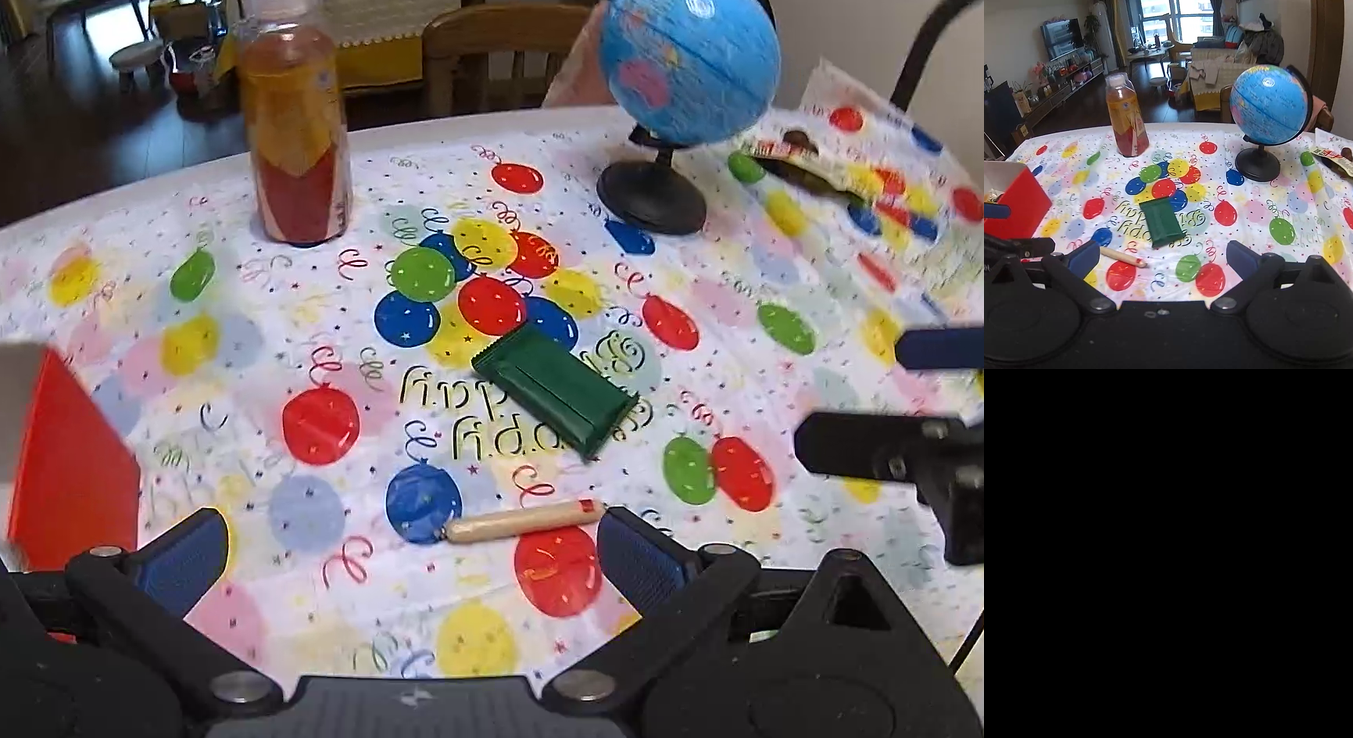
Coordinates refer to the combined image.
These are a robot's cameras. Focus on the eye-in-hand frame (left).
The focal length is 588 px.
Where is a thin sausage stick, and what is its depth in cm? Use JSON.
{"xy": [525, 520], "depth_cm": 27.5}
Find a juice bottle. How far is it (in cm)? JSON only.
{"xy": [293, 119], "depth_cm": 33.2}
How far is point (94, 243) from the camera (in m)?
0.421
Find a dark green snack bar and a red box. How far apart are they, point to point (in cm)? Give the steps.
Dark green snack bar: at (553, 393), depth ≈ 31.8 cm
Red box: at (67, 471), depth ≈ 21.3 cm
Gap across the image ≈ 22.4 cm
Depth gap = 31.8 − 21.3 = 10.5 cm
Straight-line distance = √(gap across the image² + depth gap²) = √(22.4² + 10.5²) = 24.7 cm
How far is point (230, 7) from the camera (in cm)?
177.8
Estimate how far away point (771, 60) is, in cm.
29.4
